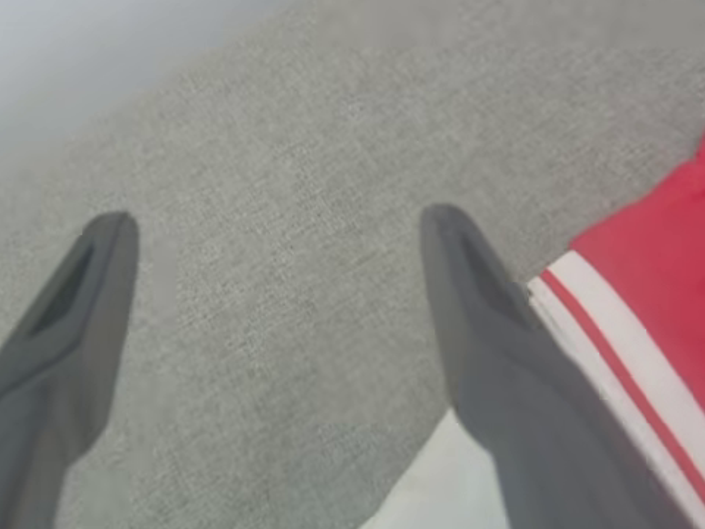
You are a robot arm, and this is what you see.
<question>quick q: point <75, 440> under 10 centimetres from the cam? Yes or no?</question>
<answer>yes</answer>
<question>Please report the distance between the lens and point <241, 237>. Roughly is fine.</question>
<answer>~26 centimetres</answer>
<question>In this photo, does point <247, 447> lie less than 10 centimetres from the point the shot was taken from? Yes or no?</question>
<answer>no</answer>
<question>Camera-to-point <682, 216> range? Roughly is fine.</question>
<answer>~22 centimetres</answer>
